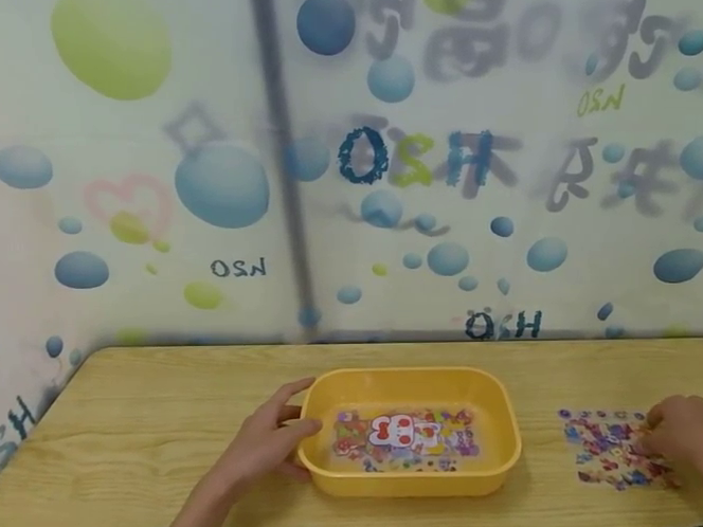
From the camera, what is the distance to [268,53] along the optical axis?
551mm

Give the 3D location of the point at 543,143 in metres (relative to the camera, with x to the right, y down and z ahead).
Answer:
(0.241, -0.167, 0.613)

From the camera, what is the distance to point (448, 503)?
54.9 cm

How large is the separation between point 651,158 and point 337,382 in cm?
51.1

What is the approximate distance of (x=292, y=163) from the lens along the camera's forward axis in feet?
2.071

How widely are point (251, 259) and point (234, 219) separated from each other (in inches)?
2.83

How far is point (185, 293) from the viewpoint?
0.751 m

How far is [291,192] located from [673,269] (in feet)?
1.796

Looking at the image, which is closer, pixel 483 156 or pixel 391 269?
pixel 483 156

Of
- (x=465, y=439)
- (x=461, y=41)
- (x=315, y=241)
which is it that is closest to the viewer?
(x=461, y=41)

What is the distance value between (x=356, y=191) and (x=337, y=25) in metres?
0.227

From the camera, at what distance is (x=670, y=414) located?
53.9 cm

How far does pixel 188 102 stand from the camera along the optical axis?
1.927 feet

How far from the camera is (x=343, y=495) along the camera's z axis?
0.561m

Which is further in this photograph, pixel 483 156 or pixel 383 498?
pixel 483 156

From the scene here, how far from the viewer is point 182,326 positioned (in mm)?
787

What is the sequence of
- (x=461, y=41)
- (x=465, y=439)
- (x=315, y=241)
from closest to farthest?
(x=461, y=41)
(x=465, y=439)
(x=315, y=241)

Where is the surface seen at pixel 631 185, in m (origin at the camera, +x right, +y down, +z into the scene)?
(0.371, -0.114, 0.645)

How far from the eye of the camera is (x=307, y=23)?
20.78 inches

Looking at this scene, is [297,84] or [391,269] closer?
[297,84]

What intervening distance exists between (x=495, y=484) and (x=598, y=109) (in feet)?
1.667

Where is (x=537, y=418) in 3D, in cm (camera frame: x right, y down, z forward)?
(23.7, 21.9, 64.2)

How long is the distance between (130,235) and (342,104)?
35.0cm
